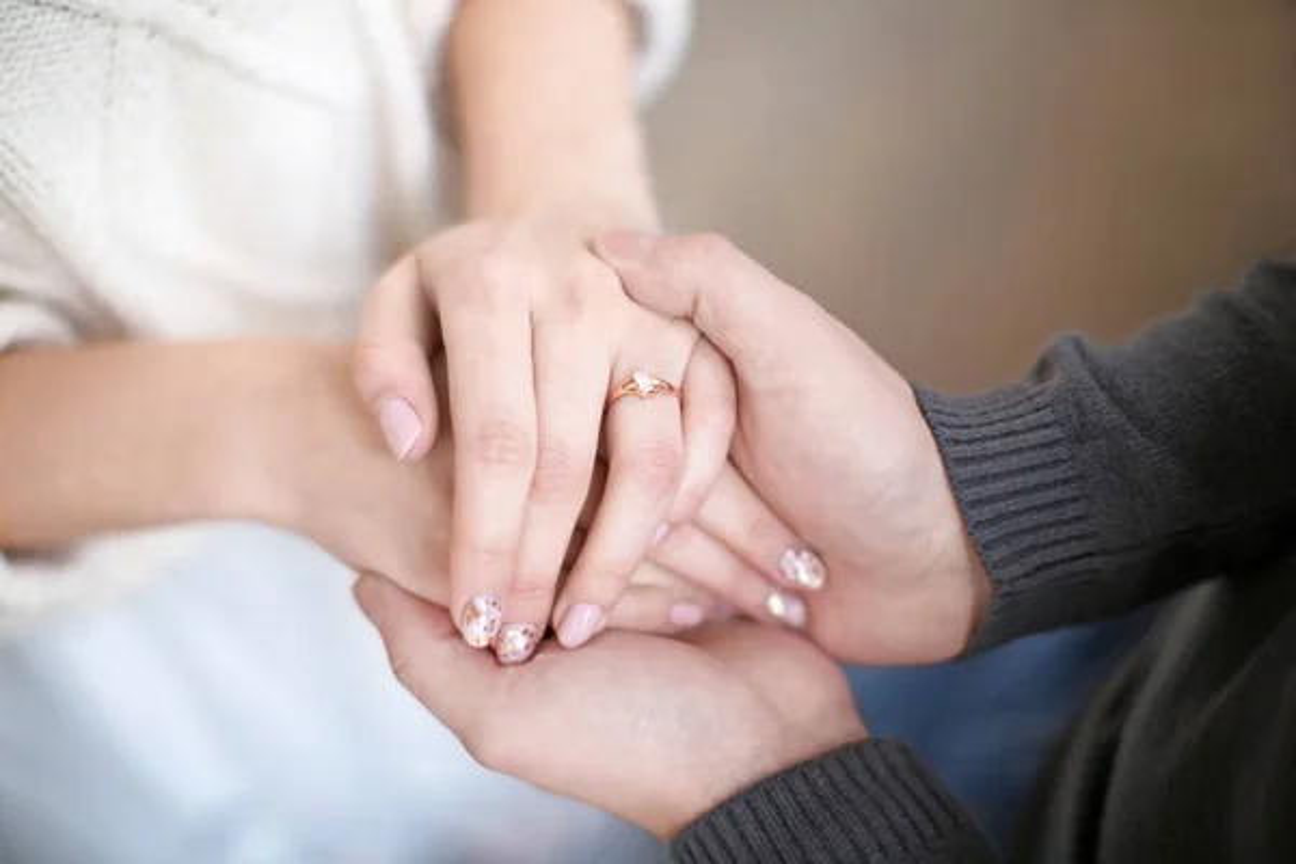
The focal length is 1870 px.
Operator: Depth estimate for the ribbed cuff @ (1020, 504), please. Give it in centimeters. Just the number.
Robot: 46.7
Operator: How far back from the lens is the point at (1253, 433)? Give it in centimeters. Just the number.
Robot: 45.9
Operator: How far away does the point at (184, 264) sit from the point where this was shot? Give it in centimeters. Just the number.
Robot: 48.7
Operator: Say how far the point at (813, 463) is from the ribbed cuff @ (1020, 504). Give it in centimeters. Just the number.
Robot: 5.4
Operator: Estimate depth: the point at (124, 204). Give it in centimeters. Just the number.
Robot: 46.4
Operator: is the point at (813, 463) further away than 80 cm from cam
Yes or no?
Robot: no
